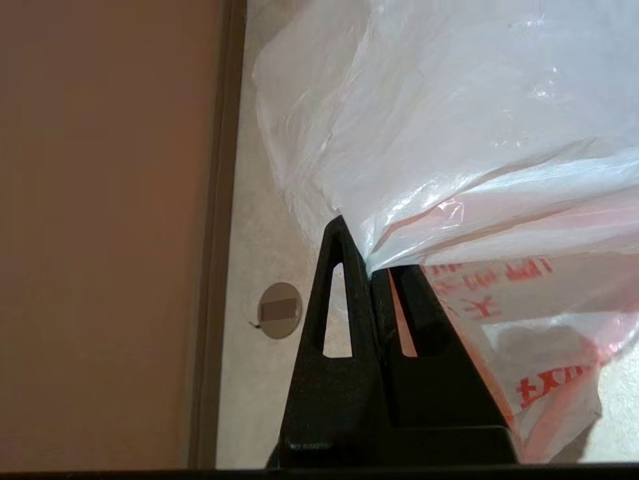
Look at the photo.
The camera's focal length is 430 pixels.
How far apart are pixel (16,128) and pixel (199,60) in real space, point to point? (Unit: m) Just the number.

0.266

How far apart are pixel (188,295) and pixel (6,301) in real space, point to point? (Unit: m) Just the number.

0.187

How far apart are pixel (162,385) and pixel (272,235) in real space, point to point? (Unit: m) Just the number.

0.198

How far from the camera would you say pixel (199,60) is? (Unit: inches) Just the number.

22.1

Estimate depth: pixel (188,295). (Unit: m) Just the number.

0.492

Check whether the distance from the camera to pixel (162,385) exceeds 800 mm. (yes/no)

no

